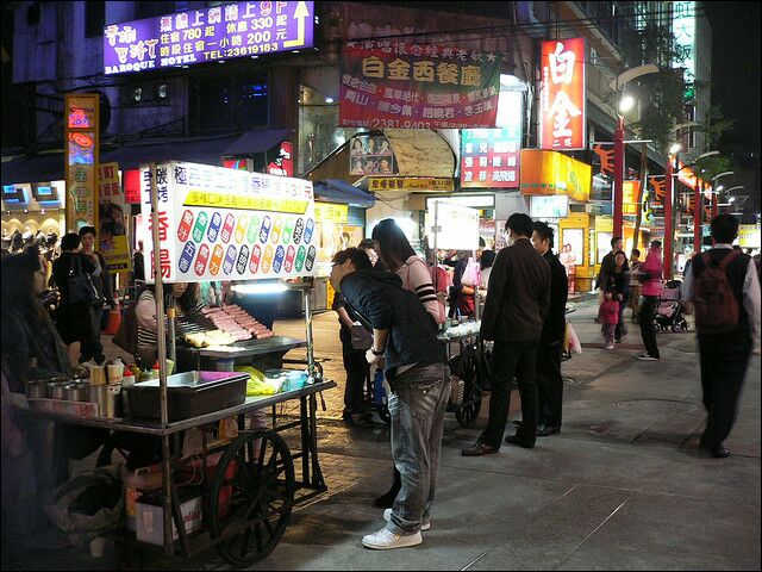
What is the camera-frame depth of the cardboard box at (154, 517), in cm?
433.6
